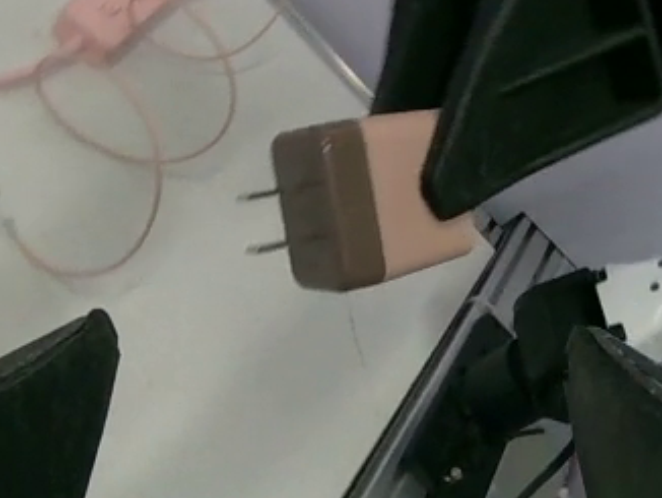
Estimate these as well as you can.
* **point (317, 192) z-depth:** 19 cm.
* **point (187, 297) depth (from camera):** 53 cm.
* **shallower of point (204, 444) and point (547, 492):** Point (204, 444).
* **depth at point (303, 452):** 52 cm.
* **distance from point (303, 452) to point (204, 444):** 7 cm.
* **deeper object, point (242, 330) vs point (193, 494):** Point (242, 330).
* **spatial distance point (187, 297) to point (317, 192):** 35 cm.
